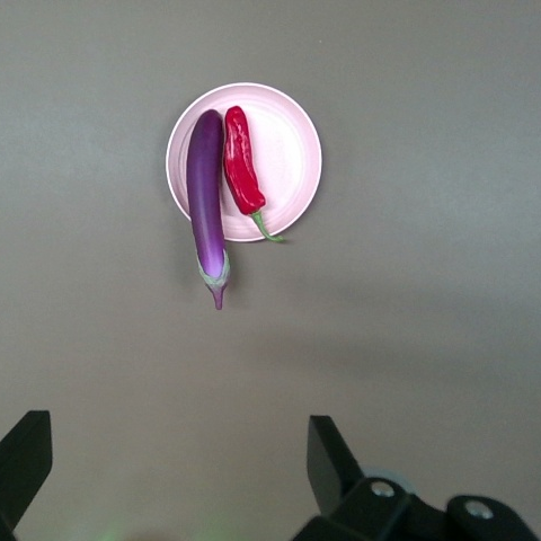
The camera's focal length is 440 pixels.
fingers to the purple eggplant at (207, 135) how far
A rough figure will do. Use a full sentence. The straight-line distance between the gripper tips and the purple eggplant at (207, 135) is 17 inches.
